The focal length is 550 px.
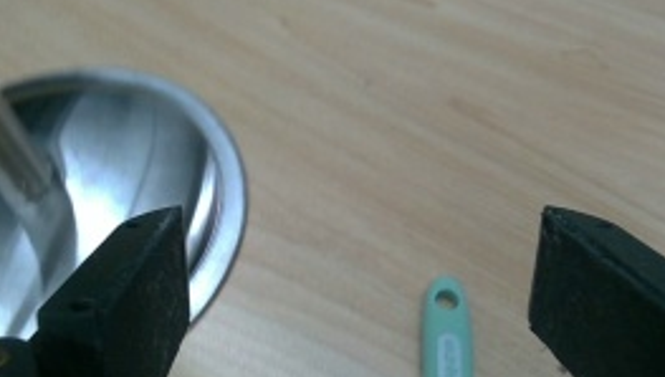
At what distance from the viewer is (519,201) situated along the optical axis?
20.8 cm

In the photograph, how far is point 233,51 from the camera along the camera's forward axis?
9.97 inches

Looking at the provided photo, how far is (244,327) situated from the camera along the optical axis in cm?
17.8

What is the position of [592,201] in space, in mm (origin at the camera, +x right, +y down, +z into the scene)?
(97, 5, 208)

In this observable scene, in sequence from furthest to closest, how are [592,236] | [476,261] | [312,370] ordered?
[476,261] > [312,370] > [592,236]

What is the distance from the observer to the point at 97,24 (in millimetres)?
264

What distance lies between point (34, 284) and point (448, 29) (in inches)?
8.13

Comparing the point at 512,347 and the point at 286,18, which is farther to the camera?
the point at 286,18

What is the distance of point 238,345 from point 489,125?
0.437ft

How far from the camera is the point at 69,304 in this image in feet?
0.222

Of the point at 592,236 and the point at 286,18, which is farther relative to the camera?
the point at 286,18

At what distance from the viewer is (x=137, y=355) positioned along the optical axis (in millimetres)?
77

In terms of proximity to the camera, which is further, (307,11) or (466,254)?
(307,11)

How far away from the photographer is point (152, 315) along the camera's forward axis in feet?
0.273

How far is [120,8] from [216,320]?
0.174 meters

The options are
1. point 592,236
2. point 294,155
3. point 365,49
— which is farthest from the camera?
point 365,49

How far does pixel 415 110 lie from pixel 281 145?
5.9 centimetres

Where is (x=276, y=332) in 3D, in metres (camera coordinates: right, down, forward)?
(-0.018, 0.047, 0.177)

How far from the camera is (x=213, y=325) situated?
178 millimetres

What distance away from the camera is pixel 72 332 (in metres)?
0.065

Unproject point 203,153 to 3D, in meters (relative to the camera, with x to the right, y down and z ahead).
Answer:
(-0.051, -0.014, 0.215)

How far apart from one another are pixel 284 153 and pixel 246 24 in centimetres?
8.2

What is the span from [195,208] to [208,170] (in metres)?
0.017
